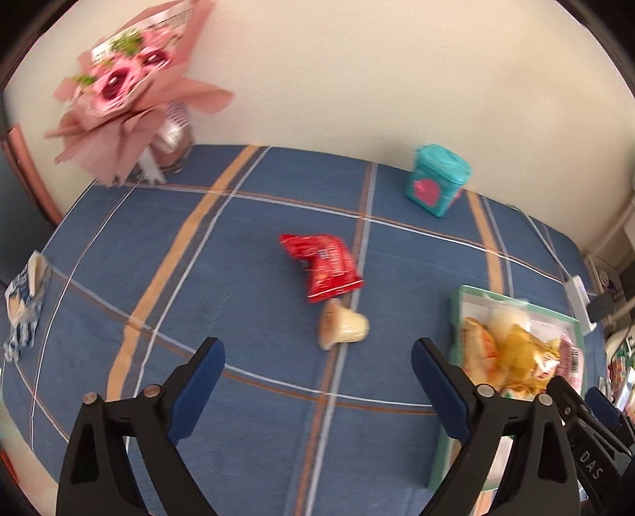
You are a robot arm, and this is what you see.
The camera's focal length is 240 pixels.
Pixel <369, 160> appears at a camera distance of 40.5 centimetres.
The camera is separated from pixel <320, 342> by 22.6 centimetres.
Pixel <255, 314> is at a depth of 24.4 centimetres.
The estimated depth of pixel <376, 71> from the camera is 27.0 centimetres.
When pixel <308, 309> and pixel <463, 378> are compared by distance to the camera, the closer is pixel <463, 378>.
The z-distance from the camera to pixel <430, 357> is 8.9 centimetres.
The straight-line distance between pixel <255, 314> and pixel <463, 378> is 20.7 centimetres.
The actual distance between pixel <308, 309> and pixel <369, 160> is close to 30.7 centimetres.
